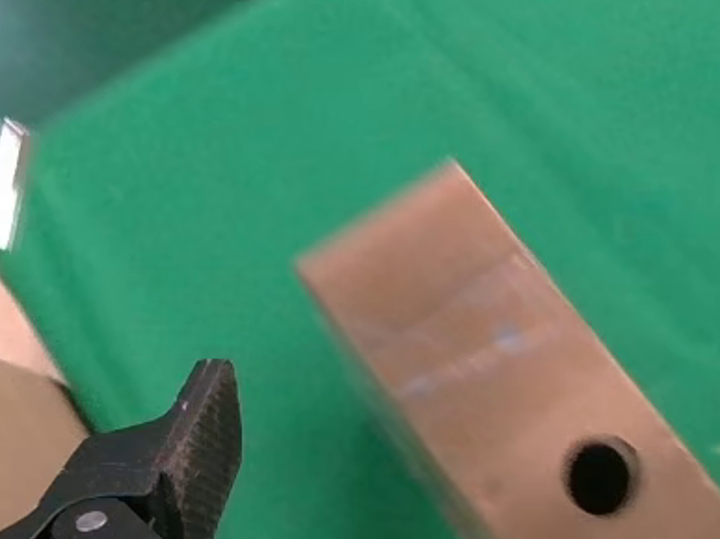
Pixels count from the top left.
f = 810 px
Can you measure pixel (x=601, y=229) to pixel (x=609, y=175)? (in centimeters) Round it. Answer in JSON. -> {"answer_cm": 3}
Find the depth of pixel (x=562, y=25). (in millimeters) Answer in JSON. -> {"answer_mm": 480}
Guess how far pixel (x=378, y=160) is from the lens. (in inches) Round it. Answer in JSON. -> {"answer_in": 18}
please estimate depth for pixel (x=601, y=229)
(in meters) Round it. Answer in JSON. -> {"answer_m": 0.45}
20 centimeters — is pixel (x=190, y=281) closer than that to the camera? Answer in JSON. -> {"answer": false}
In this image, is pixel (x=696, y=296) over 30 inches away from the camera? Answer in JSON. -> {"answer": false}
